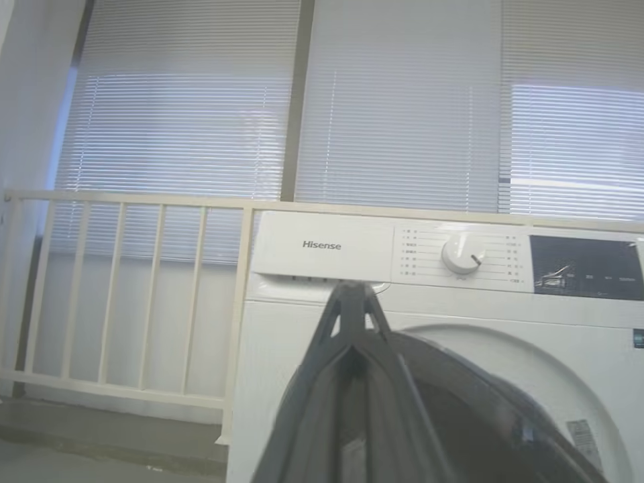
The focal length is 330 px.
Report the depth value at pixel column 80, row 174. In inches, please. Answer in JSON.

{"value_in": 55.9}

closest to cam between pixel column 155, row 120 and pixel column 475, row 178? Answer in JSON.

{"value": "pixel column 475, row 178"}

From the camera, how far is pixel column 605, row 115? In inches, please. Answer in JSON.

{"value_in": 44.1}

